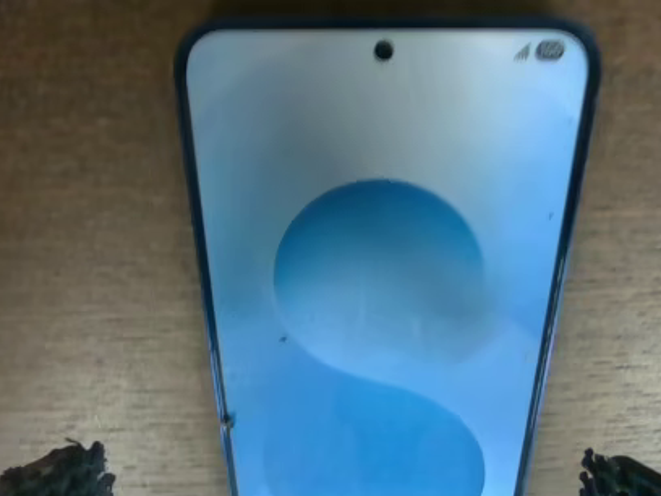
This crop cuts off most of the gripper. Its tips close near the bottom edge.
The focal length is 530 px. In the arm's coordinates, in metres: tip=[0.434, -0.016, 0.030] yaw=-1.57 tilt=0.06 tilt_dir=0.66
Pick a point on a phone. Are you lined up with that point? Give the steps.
Phone: pixel (386, 136)
Spot straight below the gripper: (358, 387)
Error right in the picture ≈ 0.004 m
Error up in the picture ≈ 0.057 m
Picture right, in the arm's axes = (cos(yaw), sin(yaw)) = (cos(-1.57), sin(-1.57)) = (0.001, -1.000)
Picture up, in the arm's axes = (-sin(yaw), cos(yaw)) = (1.000, 0.001)
Move = error right * picture right + error up * picture up = 0.004 * (0.001, -1.000) + 0.057 * (1.000, 0.001) = (0.057, -0.004) m
New position = tip + move = (0.434, -0.016) + (0.057, -0.004) = (0.491, -0.020) m
Length of the move = sqrt(0.057^2 + (-0.004)^2) = 0.057 m
Lined up (within 0.02 m)? 0.057 >= 0.02, so no
